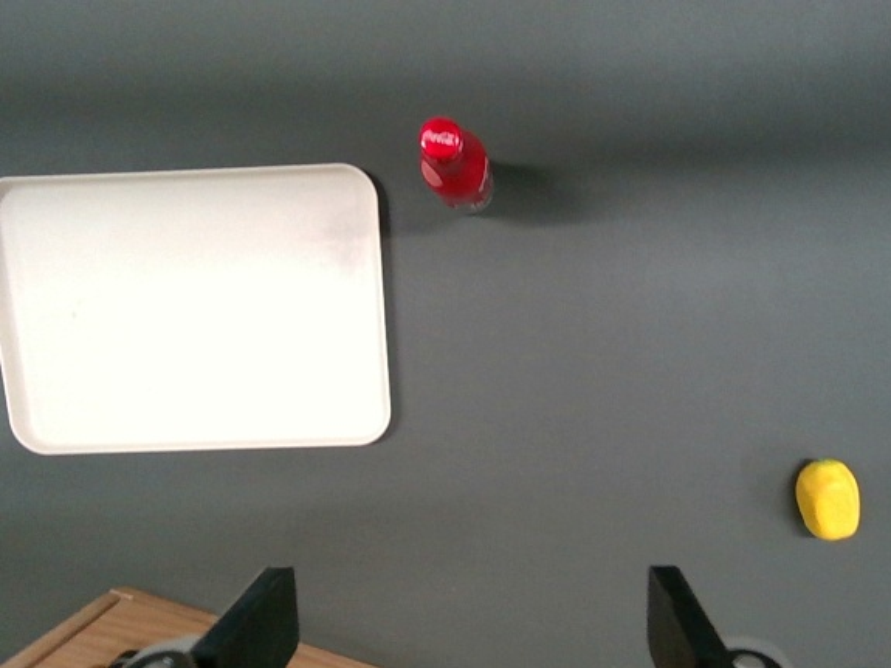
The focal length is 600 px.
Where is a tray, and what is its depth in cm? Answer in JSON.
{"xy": [188, 309], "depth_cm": 57.6}
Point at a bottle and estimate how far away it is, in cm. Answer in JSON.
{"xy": [456, 169], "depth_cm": 40.9}
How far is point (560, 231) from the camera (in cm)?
56.3
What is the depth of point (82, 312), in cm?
57.7
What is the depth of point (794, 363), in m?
0.580
